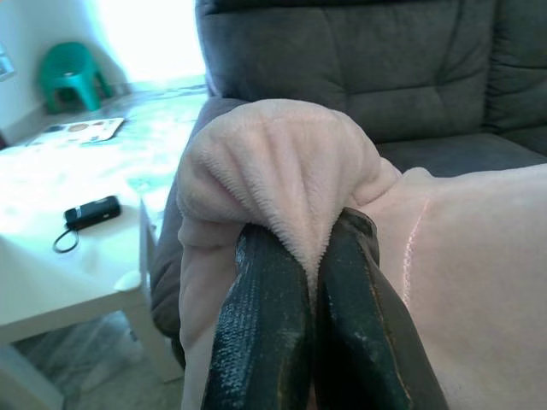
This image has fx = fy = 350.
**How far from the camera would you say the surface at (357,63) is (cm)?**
78.5 centimeters.

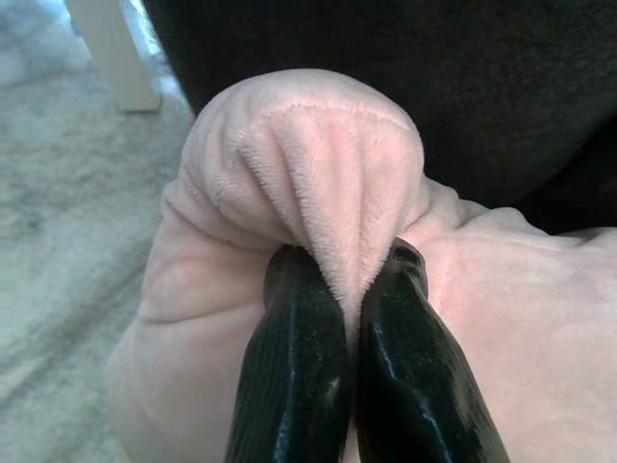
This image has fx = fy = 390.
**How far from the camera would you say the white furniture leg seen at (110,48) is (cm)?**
40.5 centimeters.

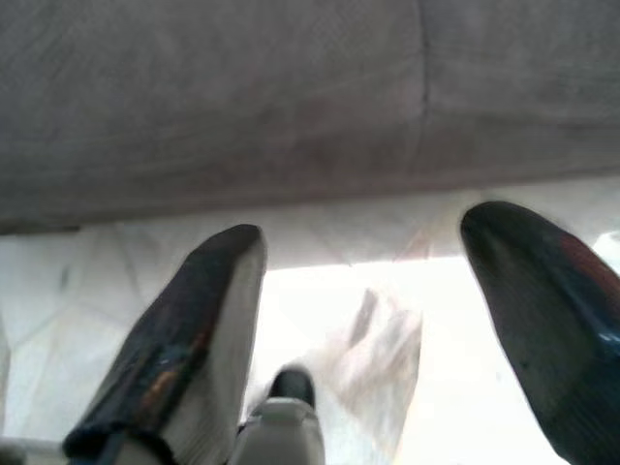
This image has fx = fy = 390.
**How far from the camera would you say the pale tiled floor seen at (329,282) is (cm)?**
67.4 centimeters.

